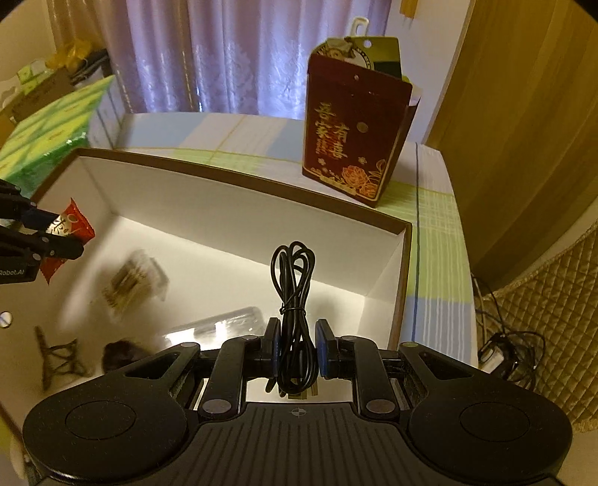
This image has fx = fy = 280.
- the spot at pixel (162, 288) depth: 10.3 inches
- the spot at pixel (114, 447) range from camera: 1.4 inches
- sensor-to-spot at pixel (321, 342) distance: 4.2 inches
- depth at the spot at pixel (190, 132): 15.9 inches
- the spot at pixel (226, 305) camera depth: 10.2 inches
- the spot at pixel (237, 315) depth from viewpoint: 7.8 inches
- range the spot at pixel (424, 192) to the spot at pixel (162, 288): 13.8 inches
